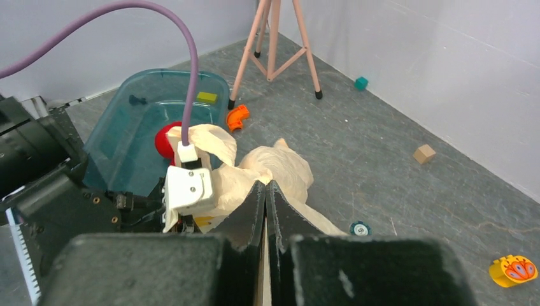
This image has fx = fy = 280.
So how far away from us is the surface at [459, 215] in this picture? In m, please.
It's about 0.561m away.
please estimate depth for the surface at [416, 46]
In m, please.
It's roughly 0.639m from the lens.
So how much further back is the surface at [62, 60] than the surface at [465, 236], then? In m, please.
Approximately 0.158m.
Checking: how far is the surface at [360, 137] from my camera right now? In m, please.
It's about 0.681m away.
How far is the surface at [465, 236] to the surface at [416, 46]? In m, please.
About 0.430m apart.
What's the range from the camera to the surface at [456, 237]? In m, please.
Estimated at 0.530m.
